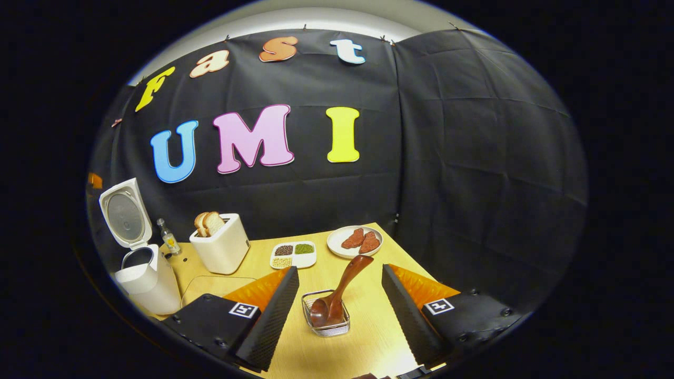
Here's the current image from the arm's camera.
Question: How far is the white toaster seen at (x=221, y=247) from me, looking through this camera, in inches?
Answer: 15.3 inches, roughly.

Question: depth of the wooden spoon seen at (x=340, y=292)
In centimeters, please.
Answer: Roughly 24.7 centimeters.

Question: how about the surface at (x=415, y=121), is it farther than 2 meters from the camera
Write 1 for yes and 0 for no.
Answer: 0

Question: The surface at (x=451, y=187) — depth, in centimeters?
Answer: Close to 69.7 centimeters.

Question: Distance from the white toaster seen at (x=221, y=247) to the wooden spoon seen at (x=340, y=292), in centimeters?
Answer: ~37.8 centimeters

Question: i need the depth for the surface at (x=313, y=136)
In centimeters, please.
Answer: It's 72.5 centimeters away.

